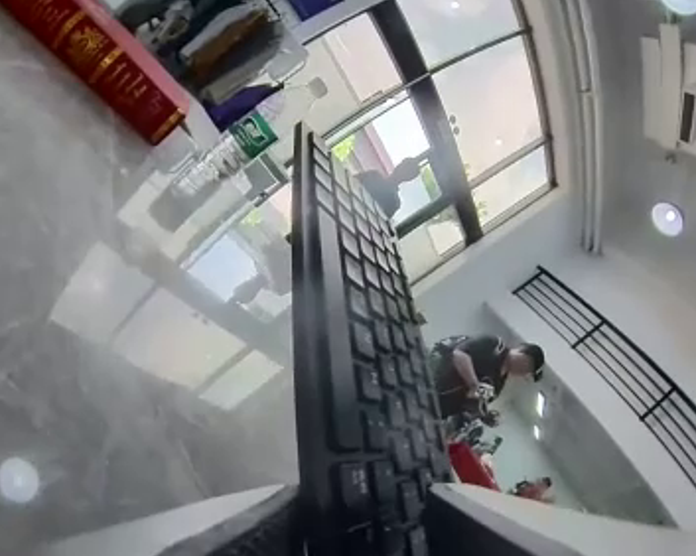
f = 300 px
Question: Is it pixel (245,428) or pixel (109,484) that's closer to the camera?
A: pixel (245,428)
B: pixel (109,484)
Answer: B

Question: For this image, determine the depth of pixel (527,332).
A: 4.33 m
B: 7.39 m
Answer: A

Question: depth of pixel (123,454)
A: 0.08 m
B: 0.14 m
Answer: A

